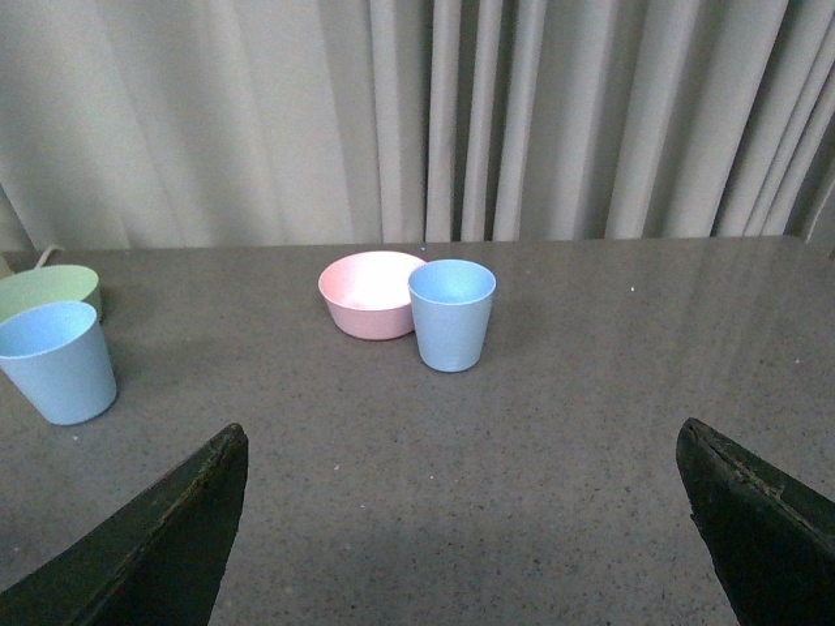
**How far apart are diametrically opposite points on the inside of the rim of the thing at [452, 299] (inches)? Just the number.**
2.8

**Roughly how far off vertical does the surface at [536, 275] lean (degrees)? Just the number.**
90

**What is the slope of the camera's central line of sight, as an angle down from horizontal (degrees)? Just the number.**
33

